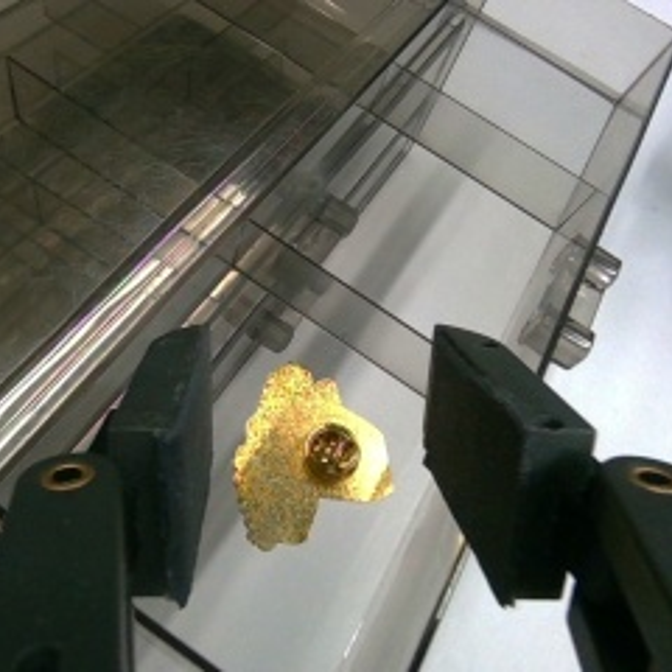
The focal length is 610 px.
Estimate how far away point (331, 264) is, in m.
0.238
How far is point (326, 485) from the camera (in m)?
0.095
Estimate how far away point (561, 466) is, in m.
0.068
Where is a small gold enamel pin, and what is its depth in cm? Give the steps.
Position in the image: (312, 455)
Opposite edges: (236, 484), (359, 417)
Size in pixels = sqrt((359 - 236)^2 + (484 - 417)^2) = 140 px
Actual size ≈ 2.2 cm
Depth = focal length * actual size / size in pixels = 610 * 2.2 / 140 = 9.6 cm
